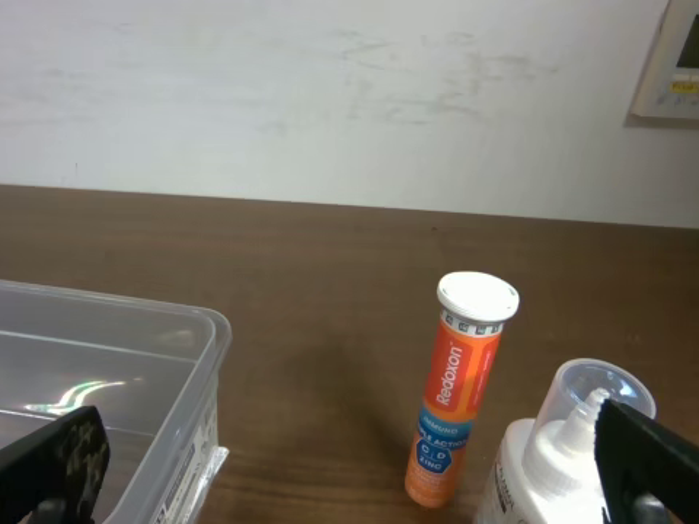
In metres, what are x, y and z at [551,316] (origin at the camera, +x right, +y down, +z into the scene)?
(0.183, 0.050, 0.436)

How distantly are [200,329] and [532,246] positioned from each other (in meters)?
0.434

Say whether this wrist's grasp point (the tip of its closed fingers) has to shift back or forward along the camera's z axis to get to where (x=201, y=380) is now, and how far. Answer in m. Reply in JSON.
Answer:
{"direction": "forward", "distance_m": 0.107}

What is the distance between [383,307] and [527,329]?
0.414ft

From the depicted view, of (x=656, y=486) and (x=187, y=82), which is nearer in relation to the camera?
(x=656, y=486)

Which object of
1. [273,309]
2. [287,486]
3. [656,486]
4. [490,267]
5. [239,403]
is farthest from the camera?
[490,267]

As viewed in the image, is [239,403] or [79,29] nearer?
[239,403]

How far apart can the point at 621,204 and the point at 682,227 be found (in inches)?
3.71

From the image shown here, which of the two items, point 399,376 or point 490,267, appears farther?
point 490,267

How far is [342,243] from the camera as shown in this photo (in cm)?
53.0

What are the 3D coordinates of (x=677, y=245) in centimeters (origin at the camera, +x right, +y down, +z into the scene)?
(40.0, -2.0, 58.5)

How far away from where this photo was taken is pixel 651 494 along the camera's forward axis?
0.240 ft

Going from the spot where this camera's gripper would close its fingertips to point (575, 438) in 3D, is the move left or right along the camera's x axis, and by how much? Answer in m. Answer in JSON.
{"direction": "right", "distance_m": 0.078}

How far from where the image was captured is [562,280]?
0.495 metres

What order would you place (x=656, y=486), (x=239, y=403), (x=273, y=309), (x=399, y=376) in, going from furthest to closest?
(x=273, y=309)
(x=399, y=376)
(x=239, y=403)
(x=656, y=486)

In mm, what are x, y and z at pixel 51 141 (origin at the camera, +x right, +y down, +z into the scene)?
(-378, -153, 583)

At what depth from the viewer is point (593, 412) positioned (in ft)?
0.507

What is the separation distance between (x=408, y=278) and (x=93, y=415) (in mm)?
405

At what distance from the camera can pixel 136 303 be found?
24.0 cm

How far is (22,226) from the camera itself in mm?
517

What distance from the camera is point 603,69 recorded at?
533 mm

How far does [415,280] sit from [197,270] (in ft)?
0.712

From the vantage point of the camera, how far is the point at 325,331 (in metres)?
0.395

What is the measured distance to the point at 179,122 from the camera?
573mm

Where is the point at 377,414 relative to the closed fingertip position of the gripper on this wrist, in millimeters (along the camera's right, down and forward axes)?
(22, 68, 225)

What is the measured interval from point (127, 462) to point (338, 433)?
12.7cm

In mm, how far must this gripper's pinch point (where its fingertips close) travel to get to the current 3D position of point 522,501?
114
